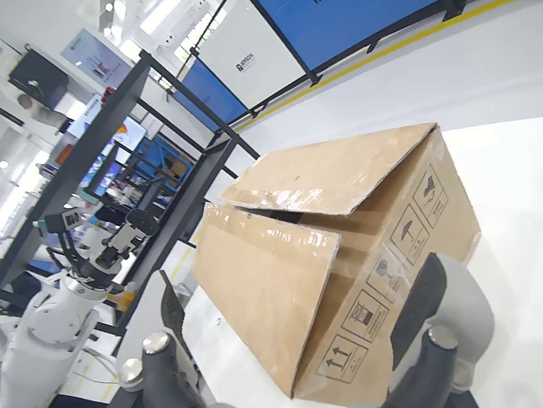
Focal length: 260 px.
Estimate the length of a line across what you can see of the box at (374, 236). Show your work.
True size ≈ 25.6 cm
Edge pixels: (243, 341), (456, 172)
Size in pixels = √((456 - 243)² + (341 - 172)²) = 272 px
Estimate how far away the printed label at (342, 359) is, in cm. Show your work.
True size ≈ 3.3 cm
Edge pixels: (333, 379), (352, 341)
Size in pixels = √((352 - 333)² + (379 - 341)²) = 42 px
Distance = focal length · true size / size in pixels = 260 · 3.3 / 42 = 20.4 cm
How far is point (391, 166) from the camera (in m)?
0.20
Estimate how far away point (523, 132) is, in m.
0.32
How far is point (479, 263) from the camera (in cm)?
28.6
